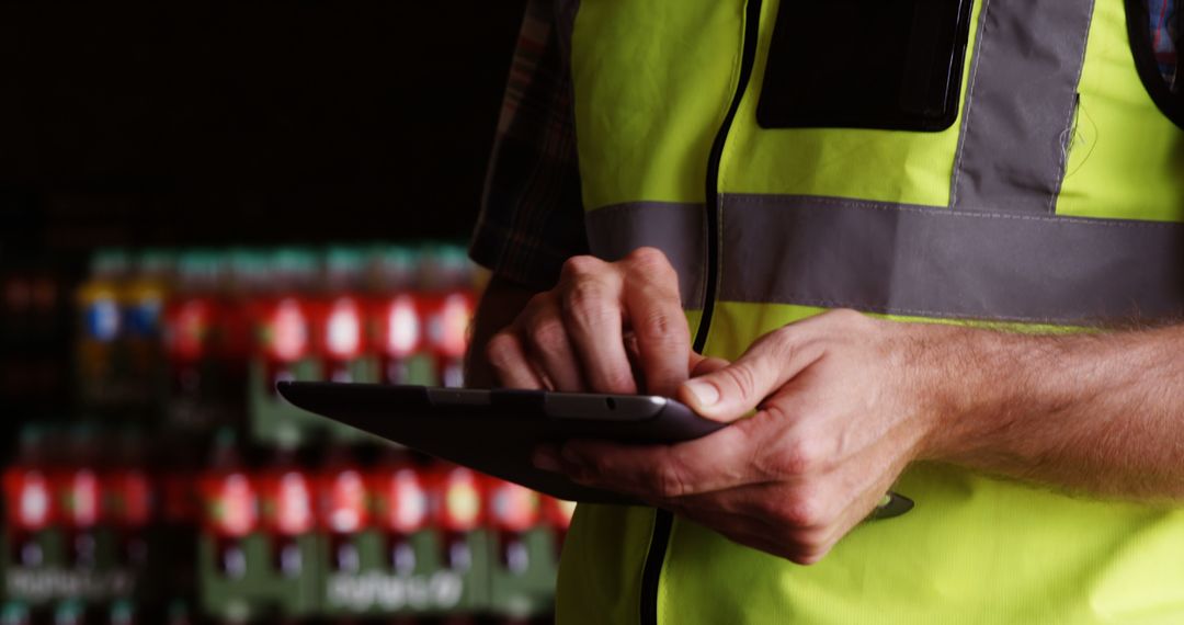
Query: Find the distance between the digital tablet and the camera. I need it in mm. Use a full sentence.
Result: The z-distance from the camera to the digital tablet is 898 mm.
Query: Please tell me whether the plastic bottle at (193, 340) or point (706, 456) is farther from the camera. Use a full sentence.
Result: Seen from the camera, of the plastic bottle at (193, 340) and point (706, 456) the further one is the plastic bottle at (193, 340).
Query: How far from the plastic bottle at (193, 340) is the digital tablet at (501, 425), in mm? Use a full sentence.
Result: In the real scene, the digital tablet at (501, 425) and the plastic bottle at (193, 340) are separated by 1776 mm, point to point.
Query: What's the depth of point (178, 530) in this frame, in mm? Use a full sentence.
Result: Relative to the camera, point (178, 530) sits at a depth of 2694 mm.
